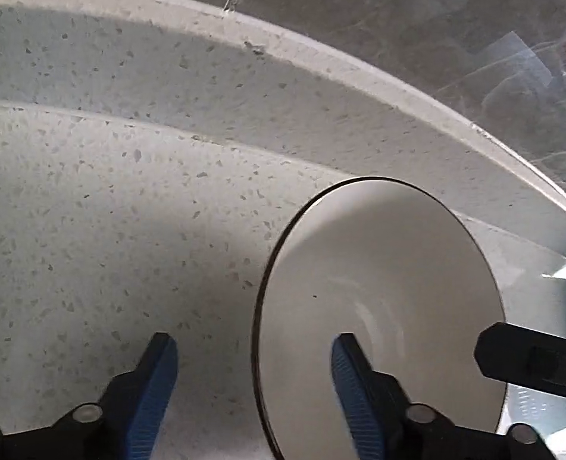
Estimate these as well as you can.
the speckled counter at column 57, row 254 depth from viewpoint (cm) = 11.7
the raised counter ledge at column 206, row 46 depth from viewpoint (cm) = 11.6
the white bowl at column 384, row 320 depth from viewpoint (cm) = 15.9
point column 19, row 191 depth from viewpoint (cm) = 11.7
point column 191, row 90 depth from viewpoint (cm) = 13.6
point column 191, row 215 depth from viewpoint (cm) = 14.9
